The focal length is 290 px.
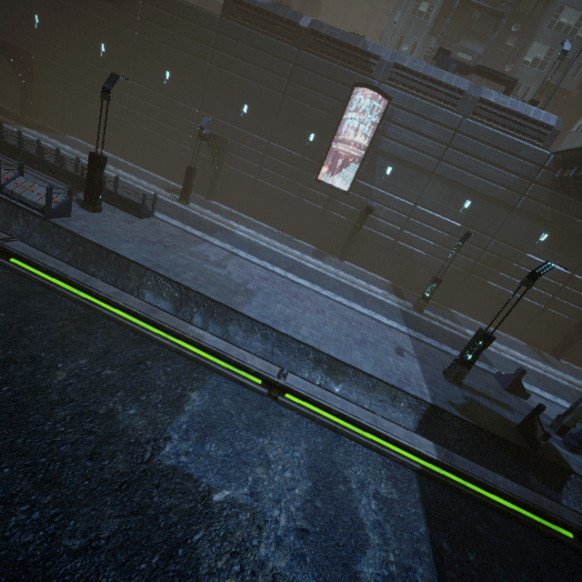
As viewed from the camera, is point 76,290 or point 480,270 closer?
point 76,290

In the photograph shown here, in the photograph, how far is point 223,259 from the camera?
14148 millimetres

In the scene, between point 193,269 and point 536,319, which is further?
point 536,319

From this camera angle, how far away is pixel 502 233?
2091 centimetres

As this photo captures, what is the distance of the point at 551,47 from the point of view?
27516 mm

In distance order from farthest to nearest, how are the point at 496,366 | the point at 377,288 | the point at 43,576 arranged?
the point at 377,288, the point at 496,366, the point at 43,576

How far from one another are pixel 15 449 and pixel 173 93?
25469mm

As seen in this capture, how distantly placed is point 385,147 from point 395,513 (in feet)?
68.8

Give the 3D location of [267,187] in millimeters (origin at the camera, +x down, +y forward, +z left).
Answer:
(-8219, 23172, 1847)

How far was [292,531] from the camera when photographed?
593 centimetres

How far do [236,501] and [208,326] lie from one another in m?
5.59

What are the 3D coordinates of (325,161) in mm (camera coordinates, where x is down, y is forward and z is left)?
(-9477, 21281, -2494)

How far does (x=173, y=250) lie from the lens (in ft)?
42.2

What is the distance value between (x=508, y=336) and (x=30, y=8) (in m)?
45.5

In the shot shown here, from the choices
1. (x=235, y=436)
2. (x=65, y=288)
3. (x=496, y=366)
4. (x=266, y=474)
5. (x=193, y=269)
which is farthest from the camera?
(x=496, y=366)

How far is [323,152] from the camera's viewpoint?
21.7 meters

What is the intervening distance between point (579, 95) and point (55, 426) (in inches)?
1975

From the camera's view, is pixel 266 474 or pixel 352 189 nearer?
pixel 266 474

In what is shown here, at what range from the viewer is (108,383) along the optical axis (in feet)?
23.8

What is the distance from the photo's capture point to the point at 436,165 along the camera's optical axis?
66.6ft

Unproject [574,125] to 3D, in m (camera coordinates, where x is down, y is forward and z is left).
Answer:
(-17.51, 30.88, -30.05)

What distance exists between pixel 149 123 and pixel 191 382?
2384 centimetres

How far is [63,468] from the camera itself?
5.38 meters
